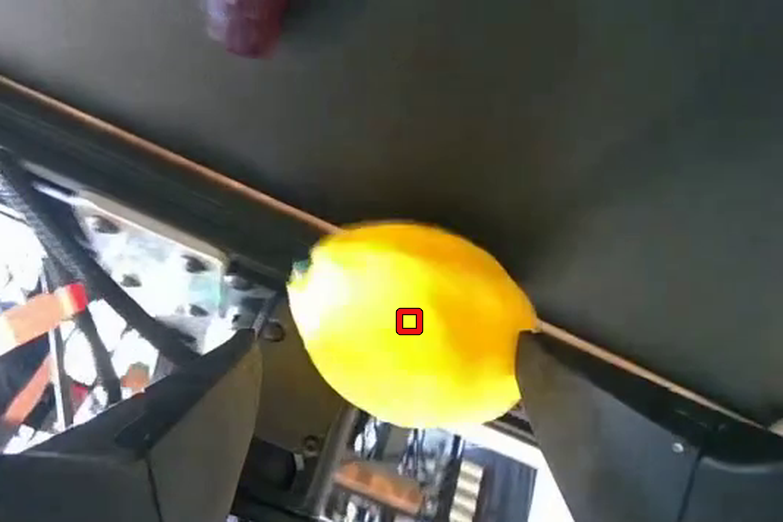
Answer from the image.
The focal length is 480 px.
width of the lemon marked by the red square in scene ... 5.4 centimetres.
